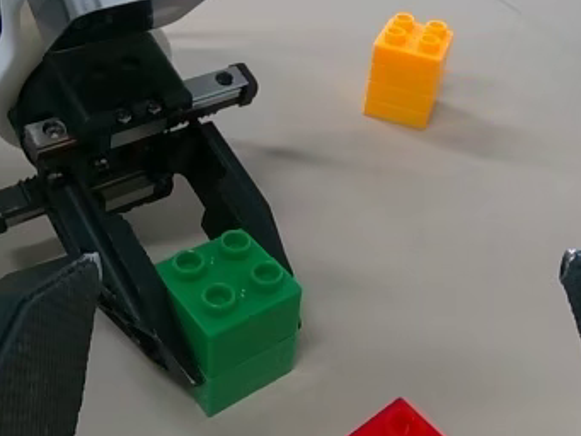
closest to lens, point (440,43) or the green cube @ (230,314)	the green cube @ (230,314)
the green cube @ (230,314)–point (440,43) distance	6.8 inches
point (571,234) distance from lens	10.2 inches
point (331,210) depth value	10.2 inches
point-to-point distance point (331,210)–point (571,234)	3.6 inches
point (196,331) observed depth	6.9 inches
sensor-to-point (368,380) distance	8.0 inches
